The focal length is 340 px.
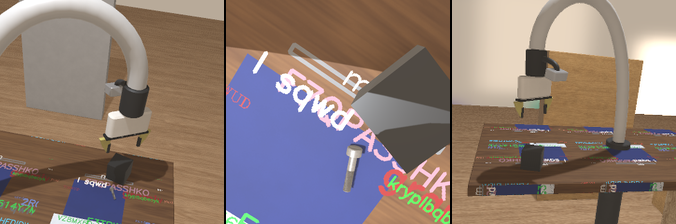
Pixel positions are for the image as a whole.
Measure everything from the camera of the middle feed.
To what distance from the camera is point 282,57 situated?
25.2 centimetres

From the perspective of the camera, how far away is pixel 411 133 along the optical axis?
0.641 feet

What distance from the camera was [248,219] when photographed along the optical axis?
0.285 m

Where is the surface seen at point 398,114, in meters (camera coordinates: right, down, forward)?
(0.035, 0.002, 0.194)

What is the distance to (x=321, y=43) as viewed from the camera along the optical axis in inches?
9.65

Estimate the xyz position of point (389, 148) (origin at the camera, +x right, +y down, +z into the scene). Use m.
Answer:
(0.031, 0.022, 0.199)

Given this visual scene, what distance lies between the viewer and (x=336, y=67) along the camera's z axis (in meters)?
0.247

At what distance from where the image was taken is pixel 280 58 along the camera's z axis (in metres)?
0.252

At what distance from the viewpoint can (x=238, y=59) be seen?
25.7 cm

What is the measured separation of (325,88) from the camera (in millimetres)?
252
